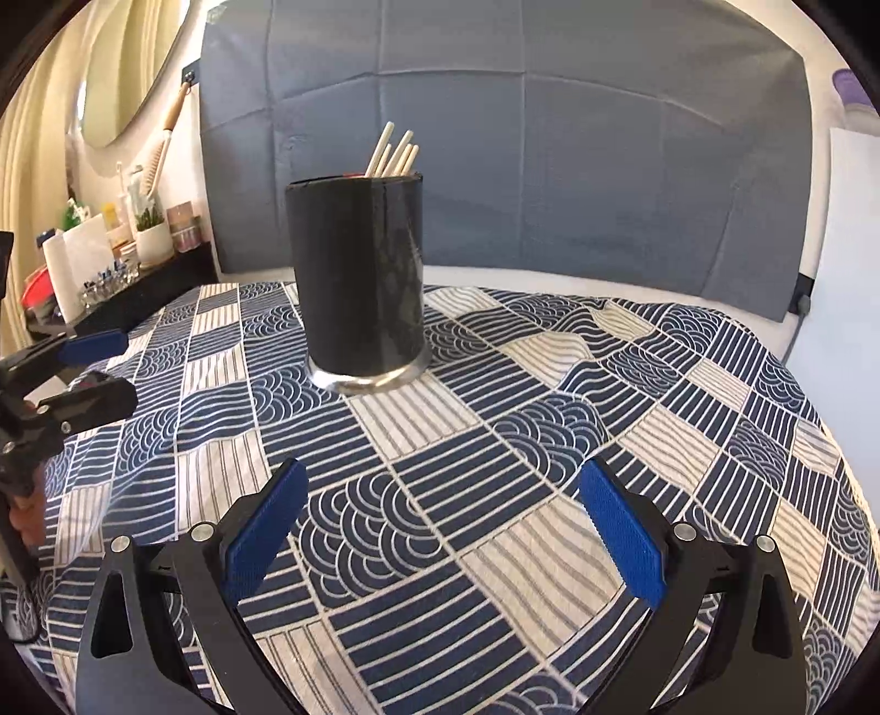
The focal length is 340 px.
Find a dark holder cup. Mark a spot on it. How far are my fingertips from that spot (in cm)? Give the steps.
Where the fingertips would meet: pixel (442, 459), depth ≈ 12.9 cm
Dark holder cup: pixel (356, 232), depth ≈ 20.1 cm
Ahead = object depth - fingertip depth = 20.1 - 12.9 = 7.2 cm
Right of the fingertips ≈ -5.5 cm
Down from the fingertips ≈ -12.3 cm
Straight-line distance = sqrt(ahead^2 + right^2 + down^2) = sqrt(7.2^2 + (-5.5)^2 + (-12.3)^2) = 15.3 cm
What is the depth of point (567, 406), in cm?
24.4
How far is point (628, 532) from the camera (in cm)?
7.2
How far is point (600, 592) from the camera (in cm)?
12.8
